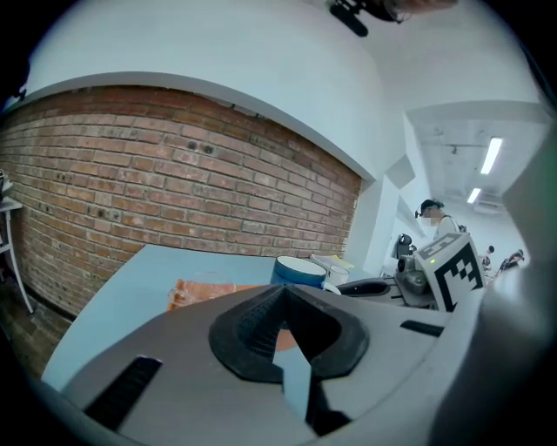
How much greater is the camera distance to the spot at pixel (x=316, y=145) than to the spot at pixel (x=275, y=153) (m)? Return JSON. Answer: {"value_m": 0.097}
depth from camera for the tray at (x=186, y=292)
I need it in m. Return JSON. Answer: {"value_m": 0.190}
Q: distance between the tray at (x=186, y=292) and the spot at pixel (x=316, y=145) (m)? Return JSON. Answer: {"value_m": 0.857}
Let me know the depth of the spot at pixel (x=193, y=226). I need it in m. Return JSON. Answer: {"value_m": 0.494}
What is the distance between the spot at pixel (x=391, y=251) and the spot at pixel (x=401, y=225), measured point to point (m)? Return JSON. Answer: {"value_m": 0.484}
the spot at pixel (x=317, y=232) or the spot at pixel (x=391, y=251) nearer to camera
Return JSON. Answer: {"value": "spot at pixel (x=317, y=232)"}
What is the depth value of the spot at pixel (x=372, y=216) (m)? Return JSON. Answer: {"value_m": 0.842}
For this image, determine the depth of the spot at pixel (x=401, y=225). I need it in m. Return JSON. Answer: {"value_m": 1.643}
